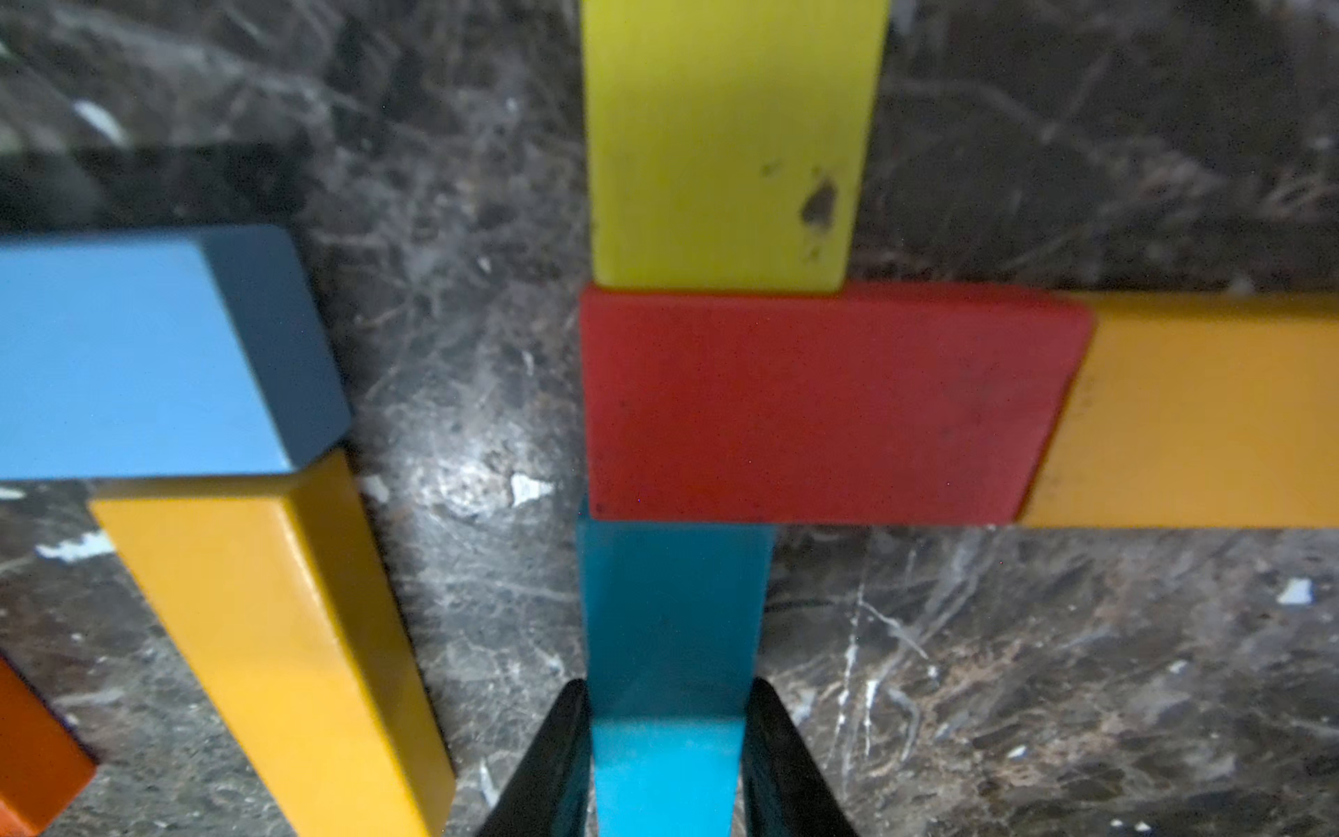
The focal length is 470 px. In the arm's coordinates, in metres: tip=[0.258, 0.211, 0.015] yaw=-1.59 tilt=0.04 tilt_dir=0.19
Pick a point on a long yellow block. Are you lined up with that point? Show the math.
Long yellow block: pixel (1197, 437)
Going straight down, the gripper lands at: (666, 695)
Gap right in the picture ≈ 0.071 m
Gap up in the picture ≈ 0.058 m
Picture right, in the arm's axes = (cos(yaw), sin(yaw)) = (cos(-1.59), sin(-1.59)) = (-0.019, -1.000)
Picture up, in the arm's axes = (-sin(yaw), cos(yaw)) = (1.000, -0.019)
Move = gap right × picture right + gap up × picture up = 0.071 × (-0.019, -1.000) + 0.058 × (1.000, -0.019) = (0.057, -0.072) m
Target = tip + move = (0.258, 0.211) + (0.057, -0.072) = (0.315, 0.139) m
Length of the move = √(0.057² + (-0.072)²) = 0.092 m
Lined up (within 0.02 m)? 0.092 ≥ 0.02, so no
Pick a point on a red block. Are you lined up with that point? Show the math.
Red block: pixel (867, 405)
Going straight down, the gripper lands at: (666, 695)
Gap right in the picture ≈ 0.026 m
Gap up in the picture ≈ 0.064 m
Picture right, in the arm's axes = (cos(yaw), sin(yaw)) = (cos(-1.59), sin(-1.59)) = (-0.019, -1.000)
Picture up, in the arm's axes = (-sin(yaw), cos(yaw)) = (1.000, -0.019)
Move = gap right × picture right + gap up × picture up = 0.026 × (-0.019, -1.000) + 0.064 × (1.000, -0.019) = (0.064, -0.027) m
Target = tip + move = (0.258, 0.211) + (0.064, -0.027) = (0.322, 0.184) m
Length of the move = √(0.064² + (-0.027)²) = 0.069 m
Lined up (within 0.02 m)? 0.069 ≥ 0.02, so no
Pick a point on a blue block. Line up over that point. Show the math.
Blue block: pixel (164, 350)
Going straight down, the gripper lands at: (666, 695)
Gap right in the picture ≈ -0.061 m
Gap up in the picture ≈ 0.070 m
Picture right, in the arm's axes = (cos(yaw), sin(yaw)) = (cos(-1.59), sin(-1.59)) = (-0.019, -1.000)
Picture up, in the arm's axes = (-sin(yaw), cos(yaw)) = (1.000, -0.019)
Move = gap right × picture right + gap up × picture up = -0.061 × (-0.019, -1.000) + 0.070 × (1.000, -0.019) = (0.071, 0.060) m
Target = tip + move = (0.258, 0.211) + (0.071, 0.060) = (0.329, 0.271) m
Length of the move = √(0.071² + 0.060²) = 0.093 m
Already lined up (within 0.02 m)? 0.093 ≥ 0.02, so no
